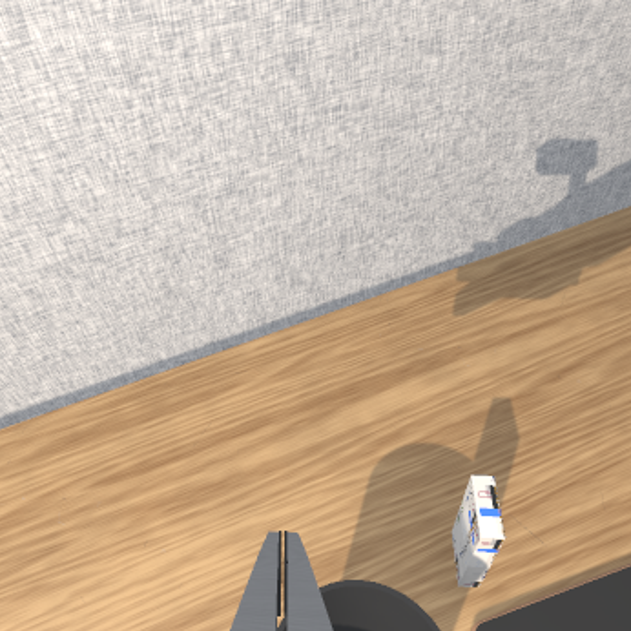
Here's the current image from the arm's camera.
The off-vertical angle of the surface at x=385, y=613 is 7 degrees.
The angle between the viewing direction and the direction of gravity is 44 degrees.
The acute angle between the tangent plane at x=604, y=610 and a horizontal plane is 0 degrees.
